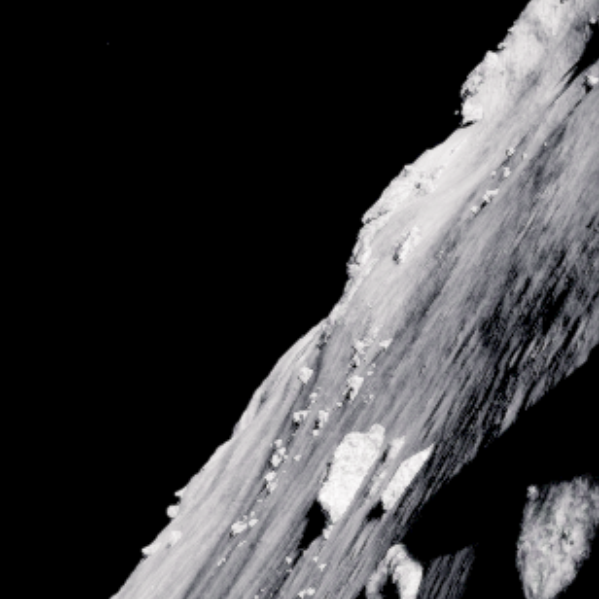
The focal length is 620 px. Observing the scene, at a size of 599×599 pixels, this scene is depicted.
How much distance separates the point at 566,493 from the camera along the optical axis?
32.3ft

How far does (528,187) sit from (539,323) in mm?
35406

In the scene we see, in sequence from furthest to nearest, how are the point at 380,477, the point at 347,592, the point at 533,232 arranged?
the point at 533,232 > the point at 380,477 > the point at 347,592

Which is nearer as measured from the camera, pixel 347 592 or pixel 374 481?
pixel 347 592

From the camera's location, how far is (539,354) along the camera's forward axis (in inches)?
746

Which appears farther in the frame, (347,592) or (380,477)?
(380,477)

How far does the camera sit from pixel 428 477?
23249 millimetres

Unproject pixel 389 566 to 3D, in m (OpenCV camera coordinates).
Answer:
(2.86, 7.66, 18.61)

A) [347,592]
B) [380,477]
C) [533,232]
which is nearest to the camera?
[347,592]

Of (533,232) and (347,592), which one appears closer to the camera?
(347,592)

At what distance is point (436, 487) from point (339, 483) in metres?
14.5

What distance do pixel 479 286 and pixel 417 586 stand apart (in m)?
29.8

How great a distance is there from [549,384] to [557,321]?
14.1 feet

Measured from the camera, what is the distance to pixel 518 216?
47.0 meters

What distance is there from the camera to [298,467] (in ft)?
250

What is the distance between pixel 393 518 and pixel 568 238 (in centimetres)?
1449

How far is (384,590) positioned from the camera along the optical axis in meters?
18.5

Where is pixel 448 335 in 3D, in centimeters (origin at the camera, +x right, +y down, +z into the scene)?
(1075, 241, 4264)

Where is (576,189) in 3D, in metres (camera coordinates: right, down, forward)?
(16.46, -6.50, 33.73)

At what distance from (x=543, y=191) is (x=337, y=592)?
31.7m

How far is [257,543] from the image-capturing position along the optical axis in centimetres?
6194

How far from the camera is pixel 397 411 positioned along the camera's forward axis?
138 ft

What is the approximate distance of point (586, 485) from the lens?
9.39 m
